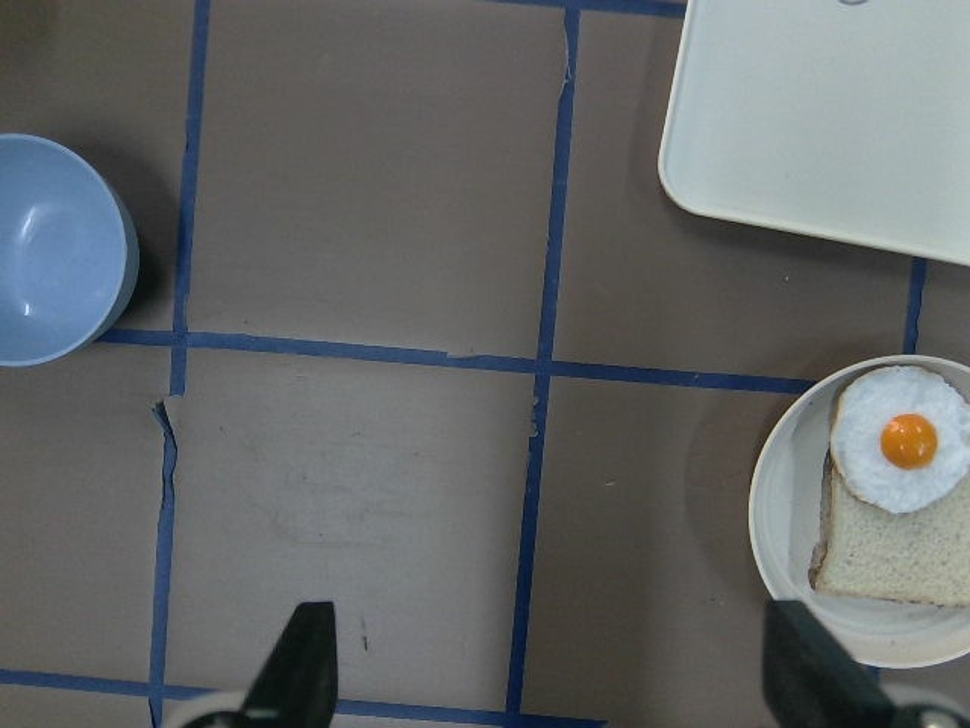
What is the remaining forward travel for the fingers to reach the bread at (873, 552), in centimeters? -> 28.1 cm
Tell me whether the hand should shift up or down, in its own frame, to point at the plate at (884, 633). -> down
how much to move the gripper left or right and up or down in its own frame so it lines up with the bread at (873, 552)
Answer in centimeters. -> right 23.1 cm and down 9.3 cm
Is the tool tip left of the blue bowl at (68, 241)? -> no
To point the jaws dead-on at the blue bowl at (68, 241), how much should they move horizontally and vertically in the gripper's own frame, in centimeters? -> left 28.8 cm and up 10.4 cm
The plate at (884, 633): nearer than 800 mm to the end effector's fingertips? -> yes
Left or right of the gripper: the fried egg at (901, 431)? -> right
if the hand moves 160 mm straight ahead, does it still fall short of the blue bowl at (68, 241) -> yes
